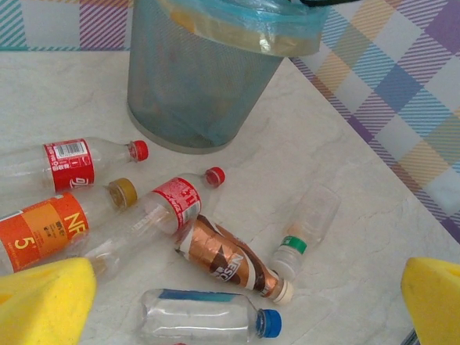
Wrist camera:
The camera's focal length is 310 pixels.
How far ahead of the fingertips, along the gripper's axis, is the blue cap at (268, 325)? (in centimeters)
Roughly 16.7 cm.
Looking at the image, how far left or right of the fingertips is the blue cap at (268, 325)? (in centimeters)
It's 2.6 cm to the right.
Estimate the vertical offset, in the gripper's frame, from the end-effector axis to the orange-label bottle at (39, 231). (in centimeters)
Go 12.9 cm down.
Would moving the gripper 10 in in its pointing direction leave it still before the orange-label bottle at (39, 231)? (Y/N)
N
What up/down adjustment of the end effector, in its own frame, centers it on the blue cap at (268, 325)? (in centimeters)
Go 26.0 cm down.
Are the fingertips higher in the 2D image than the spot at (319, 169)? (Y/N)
N.
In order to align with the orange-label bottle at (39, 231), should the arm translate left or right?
Left!
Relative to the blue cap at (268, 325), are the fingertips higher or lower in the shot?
The fingertips are higher in the shot.
